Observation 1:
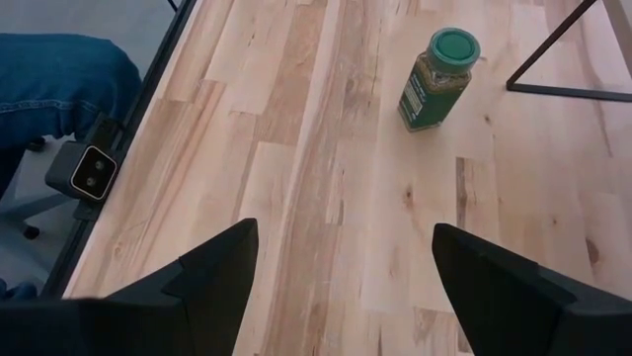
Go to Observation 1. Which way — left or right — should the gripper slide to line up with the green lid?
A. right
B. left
A. right

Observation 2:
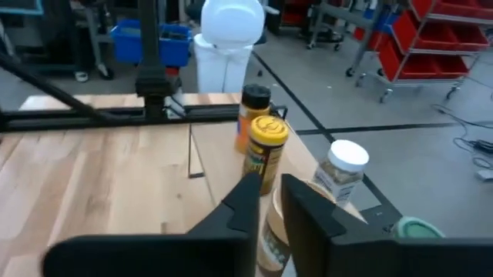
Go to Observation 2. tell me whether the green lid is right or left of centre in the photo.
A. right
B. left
A. right

